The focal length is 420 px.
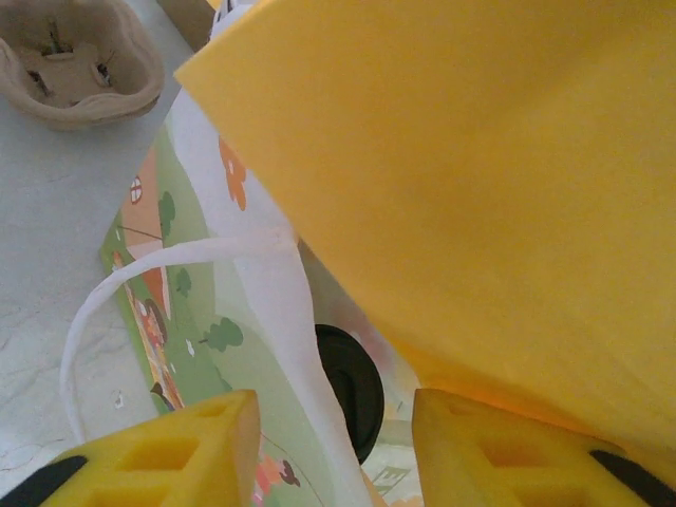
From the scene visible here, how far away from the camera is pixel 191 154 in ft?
0.479

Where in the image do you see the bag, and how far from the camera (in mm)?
(158, 285), 212 mm

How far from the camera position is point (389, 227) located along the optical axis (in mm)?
72

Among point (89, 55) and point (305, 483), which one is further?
point (89, 55)

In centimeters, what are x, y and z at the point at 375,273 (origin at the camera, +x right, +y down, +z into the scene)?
(0.8, 0.3, 7.8)

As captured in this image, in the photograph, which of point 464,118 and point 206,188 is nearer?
point 464,118

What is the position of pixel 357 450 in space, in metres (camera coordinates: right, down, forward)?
(0.015, 0.113, 0.238)

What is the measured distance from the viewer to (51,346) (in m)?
0.276

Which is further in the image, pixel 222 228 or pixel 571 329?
pixel 222 228

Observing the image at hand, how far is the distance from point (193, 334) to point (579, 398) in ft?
0.524

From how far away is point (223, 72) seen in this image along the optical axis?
0.222 feet

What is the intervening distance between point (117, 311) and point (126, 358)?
35mm

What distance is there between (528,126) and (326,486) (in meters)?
0.136

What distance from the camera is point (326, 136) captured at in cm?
6.7

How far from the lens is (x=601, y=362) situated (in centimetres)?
6.2

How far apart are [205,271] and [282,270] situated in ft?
0.257

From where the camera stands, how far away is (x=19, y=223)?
0.284 metres

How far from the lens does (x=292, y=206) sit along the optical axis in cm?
7.8
